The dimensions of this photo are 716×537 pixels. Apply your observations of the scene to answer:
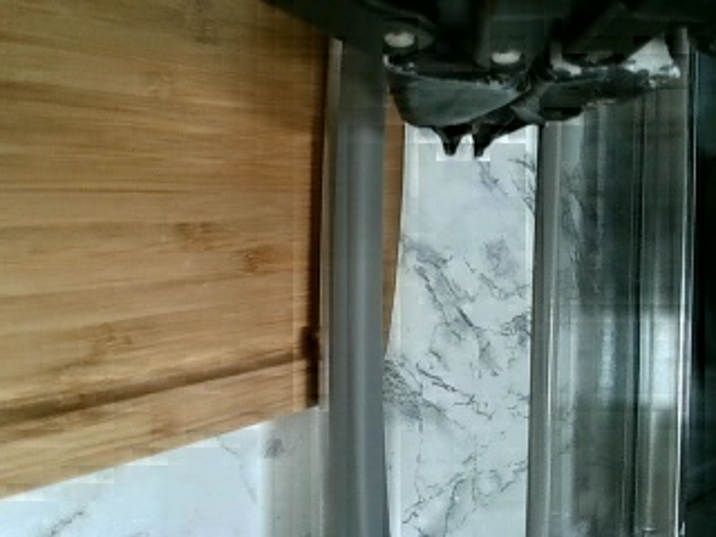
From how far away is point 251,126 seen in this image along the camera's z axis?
18.1 centimetres

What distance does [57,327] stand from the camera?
0.481 ft

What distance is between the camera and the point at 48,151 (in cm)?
14.4

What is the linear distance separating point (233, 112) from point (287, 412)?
82 mm

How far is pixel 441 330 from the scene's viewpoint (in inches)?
10.70

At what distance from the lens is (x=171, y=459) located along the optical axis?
0.188 m

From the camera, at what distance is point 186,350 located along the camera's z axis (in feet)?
0.553

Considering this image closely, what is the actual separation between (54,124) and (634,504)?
29.2cm

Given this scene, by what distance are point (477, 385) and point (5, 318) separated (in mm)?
197

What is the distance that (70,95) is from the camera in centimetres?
14.7

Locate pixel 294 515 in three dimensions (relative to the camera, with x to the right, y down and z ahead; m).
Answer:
(-0.020, 0.078, 0.219)

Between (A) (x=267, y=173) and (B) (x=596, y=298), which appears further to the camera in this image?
(B) (x=596, y=298)

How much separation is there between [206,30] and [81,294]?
0.235 feet

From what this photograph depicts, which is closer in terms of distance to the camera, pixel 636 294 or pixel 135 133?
pixel 135 133

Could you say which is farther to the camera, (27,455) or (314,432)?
(314,432)

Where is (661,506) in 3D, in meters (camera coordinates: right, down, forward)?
(0.135, 0.106, 0.312)

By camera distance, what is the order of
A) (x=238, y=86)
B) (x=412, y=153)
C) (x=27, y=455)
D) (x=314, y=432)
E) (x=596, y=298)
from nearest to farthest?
(x=27, y=455) → (x=238, y=86) → (x=314, y=432) → (x=412, y=153) → (x=596, y=298)

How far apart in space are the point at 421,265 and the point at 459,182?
0.041 metres

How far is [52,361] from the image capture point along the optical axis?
146 millimetres

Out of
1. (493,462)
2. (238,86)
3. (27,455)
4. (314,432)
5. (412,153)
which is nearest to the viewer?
(27,455)

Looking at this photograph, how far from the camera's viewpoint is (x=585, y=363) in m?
0.329

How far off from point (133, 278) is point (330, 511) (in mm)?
82

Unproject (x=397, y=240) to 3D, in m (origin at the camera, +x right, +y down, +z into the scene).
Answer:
(0.013, -0.009, 0.223)
